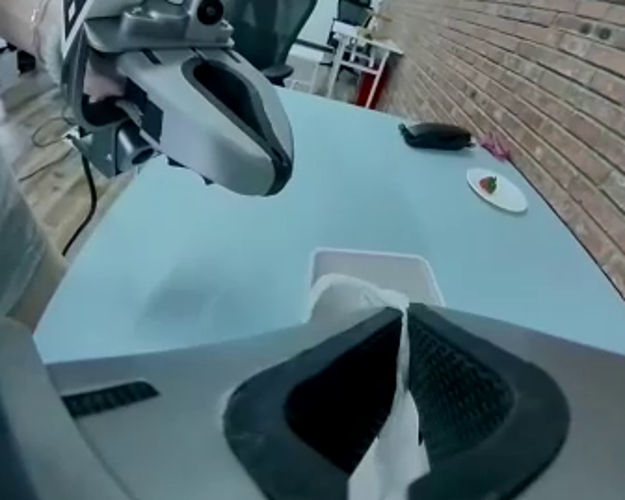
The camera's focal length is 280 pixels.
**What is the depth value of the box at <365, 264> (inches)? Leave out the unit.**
11.0

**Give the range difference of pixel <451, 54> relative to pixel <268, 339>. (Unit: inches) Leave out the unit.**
36.9

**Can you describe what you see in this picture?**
My gripper holds a thin white tissue-like sheet near a white tray on a light blue table, with another robot gripper at the upper left, and a dark elongated object and a white plate with a small red and green item near a brick wall.

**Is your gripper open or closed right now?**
Closed, pinching a thin white sheet.

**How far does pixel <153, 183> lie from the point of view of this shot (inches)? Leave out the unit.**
15.2

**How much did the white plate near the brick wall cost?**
I can't tell from the photo.

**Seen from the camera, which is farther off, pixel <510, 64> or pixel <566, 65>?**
pixel <510, 64>

